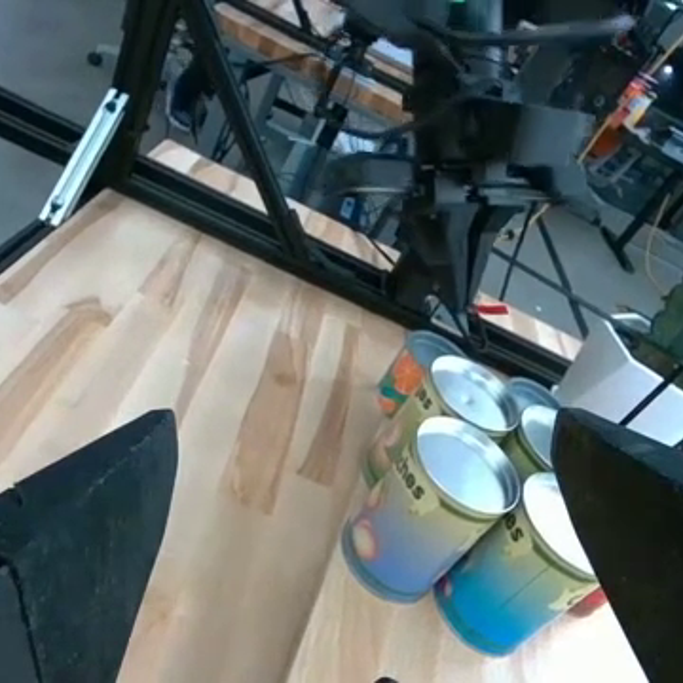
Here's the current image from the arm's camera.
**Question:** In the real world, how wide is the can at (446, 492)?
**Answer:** 0.061 metres.

